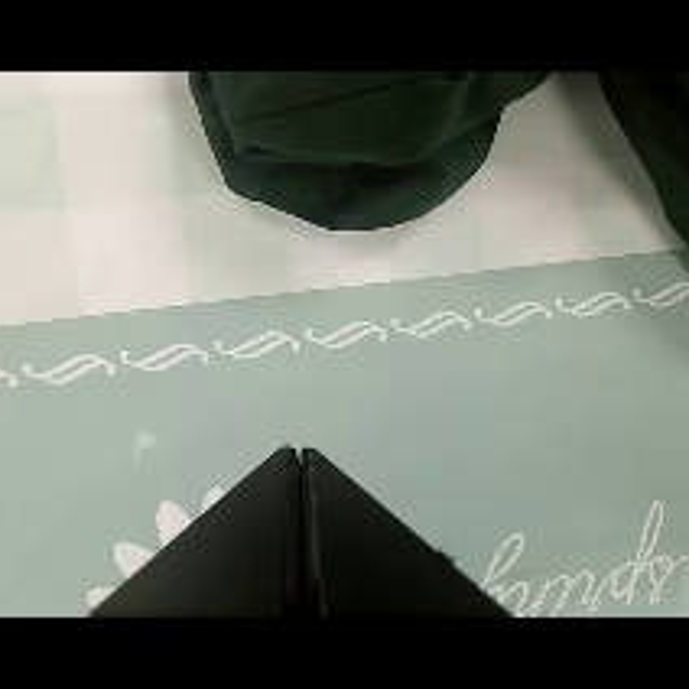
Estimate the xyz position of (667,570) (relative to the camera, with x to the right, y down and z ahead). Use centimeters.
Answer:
(14.1, 9.9, 34.4)

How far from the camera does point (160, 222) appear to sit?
0.287m

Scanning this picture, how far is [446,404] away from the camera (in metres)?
0.316

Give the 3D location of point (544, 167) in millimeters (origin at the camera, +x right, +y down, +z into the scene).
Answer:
(80, -71, 318)

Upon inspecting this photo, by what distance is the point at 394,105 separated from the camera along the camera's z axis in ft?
0.747

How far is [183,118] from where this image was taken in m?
0.285

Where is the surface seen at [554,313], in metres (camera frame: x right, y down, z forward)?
(0.086, -0.013, 0.324)

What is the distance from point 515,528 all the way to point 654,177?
153mm

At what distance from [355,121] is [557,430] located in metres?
0.165

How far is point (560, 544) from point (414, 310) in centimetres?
11.9

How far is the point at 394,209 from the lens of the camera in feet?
0.955

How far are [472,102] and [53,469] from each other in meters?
0.195

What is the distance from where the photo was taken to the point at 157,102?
0.283m

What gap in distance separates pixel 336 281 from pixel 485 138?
0.251 feet

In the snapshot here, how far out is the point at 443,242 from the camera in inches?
12.24

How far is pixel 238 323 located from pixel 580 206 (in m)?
0.146

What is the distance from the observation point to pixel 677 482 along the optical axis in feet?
1.122

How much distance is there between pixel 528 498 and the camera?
12.89 inches
